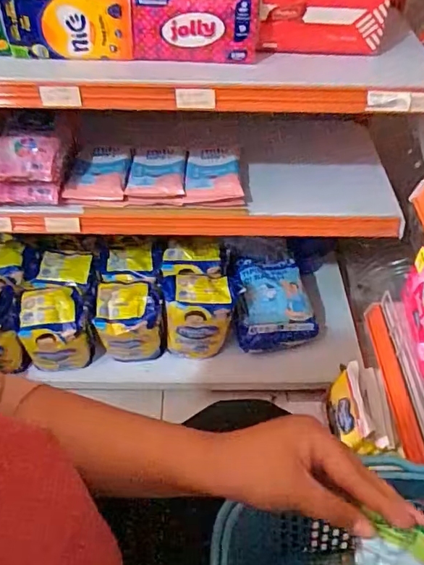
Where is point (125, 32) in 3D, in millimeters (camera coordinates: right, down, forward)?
(-130, -376, 730)

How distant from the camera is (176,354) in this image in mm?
1152

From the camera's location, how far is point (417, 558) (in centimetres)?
34.7

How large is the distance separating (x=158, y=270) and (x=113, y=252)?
4.78 inches

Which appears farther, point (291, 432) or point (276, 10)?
point (276, 10)

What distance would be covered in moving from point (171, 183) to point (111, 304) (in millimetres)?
291

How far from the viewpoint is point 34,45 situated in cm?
75.4

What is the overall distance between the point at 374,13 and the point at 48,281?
80.7cm

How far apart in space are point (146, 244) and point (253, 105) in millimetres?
510

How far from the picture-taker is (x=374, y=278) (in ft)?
4.079

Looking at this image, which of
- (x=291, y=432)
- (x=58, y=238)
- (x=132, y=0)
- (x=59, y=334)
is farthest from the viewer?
(x=58, y=238)

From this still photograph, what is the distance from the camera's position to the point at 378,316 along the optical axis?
84.0 centimetres

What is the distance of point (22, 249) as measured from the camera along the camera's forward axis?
111.2 cm

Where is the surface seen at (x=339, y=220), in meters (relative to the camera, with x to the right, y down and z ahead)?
(0.238, -0.116, 0.919)

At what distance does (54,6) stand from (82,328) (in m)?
0.585

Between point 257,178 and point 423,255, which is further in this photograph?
point 257,178

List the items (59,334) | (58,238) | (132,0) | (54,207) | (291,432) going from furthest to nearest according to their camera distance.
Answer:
1. (58,238)
2. (59,334)
3. (54,207)
4. (132,0)
5. (291,432)

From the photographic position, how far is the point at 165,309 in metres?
1.021

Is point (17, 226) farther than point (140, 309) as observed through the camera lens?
No

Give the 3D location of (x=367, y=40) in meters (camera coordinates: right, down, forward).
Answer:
(0.247, -0.384, 0.774)

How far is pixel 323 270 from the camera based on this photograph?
129.8 centimetres

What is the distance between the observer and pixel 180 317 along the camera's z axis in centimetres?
103.2

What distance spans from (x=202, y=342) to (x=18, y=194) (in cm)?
49.3
